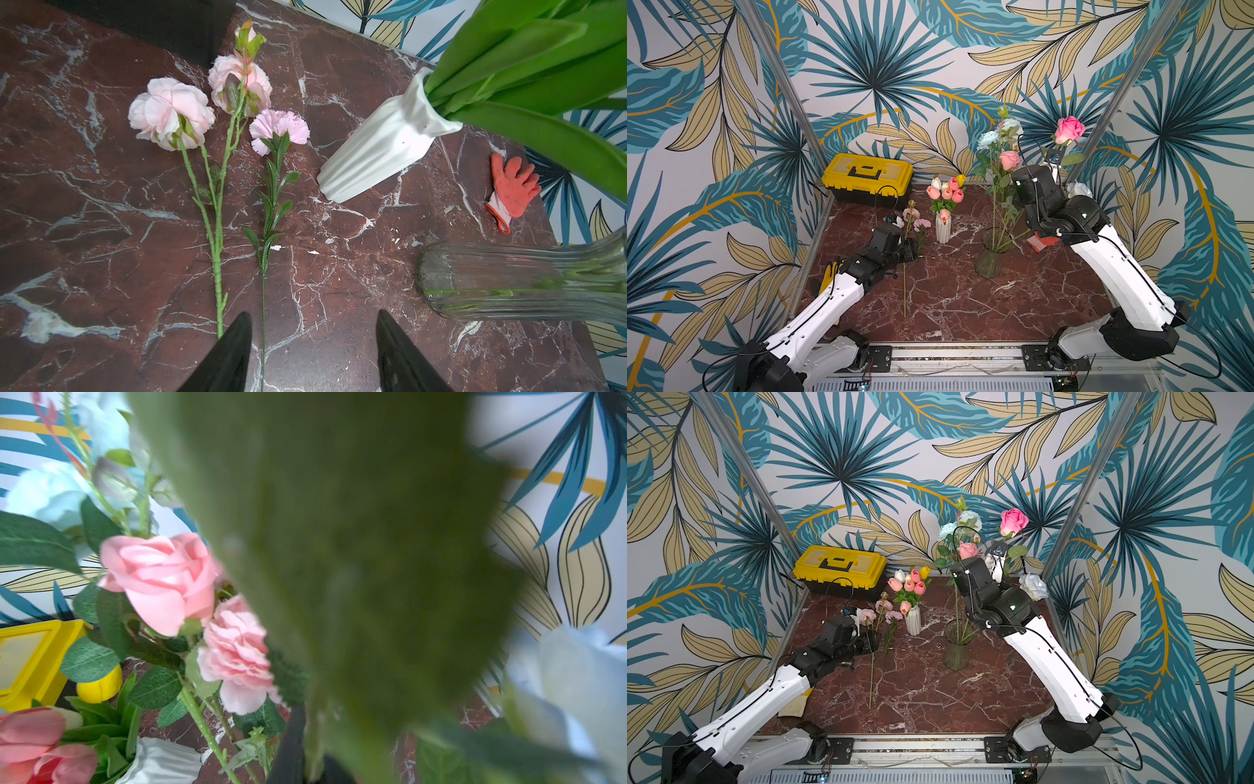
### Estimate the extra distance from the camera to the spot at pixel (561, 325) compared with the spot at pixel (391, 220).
9.6 cm

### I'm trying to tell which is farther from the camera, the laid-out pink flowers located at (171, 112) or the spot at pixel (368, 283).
the spot at pixel (368, 283)

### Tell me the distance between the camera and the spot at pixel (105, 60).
25.5 cm

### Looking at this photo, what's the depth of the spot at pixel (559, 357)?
41.8 cm

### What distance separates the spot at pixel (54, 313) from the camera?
18.5 cm

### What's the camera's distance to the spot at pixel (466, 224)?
42.1 cm

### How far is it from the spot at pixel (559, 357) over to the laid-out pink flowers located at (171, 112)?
74.1 cm

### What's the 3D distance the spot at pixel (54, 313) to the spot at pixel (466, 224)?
56.8 cm

